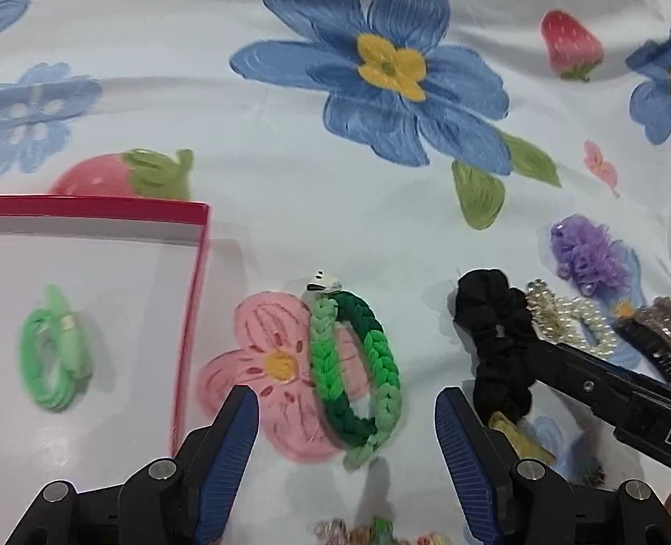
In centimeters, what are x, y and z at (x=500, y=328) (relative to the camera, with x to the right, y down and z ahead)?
(8.8, 2.9, 19.2)

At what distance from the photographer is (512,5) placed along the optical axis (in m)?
0.350

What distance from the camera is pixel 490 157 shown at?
320 millimetres

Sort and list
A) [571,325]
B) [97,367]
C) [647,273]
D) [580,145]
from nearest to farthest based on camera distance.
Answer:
[97,367] < [571,325] < [647,273] < [580,145]

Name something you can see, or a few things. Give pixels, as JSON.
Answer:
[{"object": "red tray", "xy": [192, 286]}]

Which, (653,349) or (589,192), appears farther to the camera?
(589,192)

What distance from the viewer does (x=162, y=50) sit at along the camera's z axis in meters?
0.247

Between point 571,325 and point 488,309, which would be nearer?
point 488,309

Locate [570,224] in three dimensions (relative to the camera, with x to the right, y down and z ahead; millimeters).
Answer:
(194, -43, 278)

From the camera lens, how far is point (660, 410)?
0.097 m

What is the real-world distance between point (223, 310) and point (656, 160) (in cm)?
61.6

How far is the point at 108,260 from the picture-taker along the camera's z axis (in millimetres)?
179

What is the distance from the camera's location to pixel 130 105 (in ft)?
0.735

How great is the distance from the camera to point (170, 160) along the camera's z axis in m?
0.208

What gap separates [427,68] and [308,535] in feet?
1.288

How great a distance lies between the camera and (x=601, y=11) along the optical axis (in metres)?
0.352

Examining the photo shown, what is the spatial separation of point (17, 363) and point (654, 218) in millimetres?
701

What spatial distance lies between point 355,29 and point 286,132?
165 mm
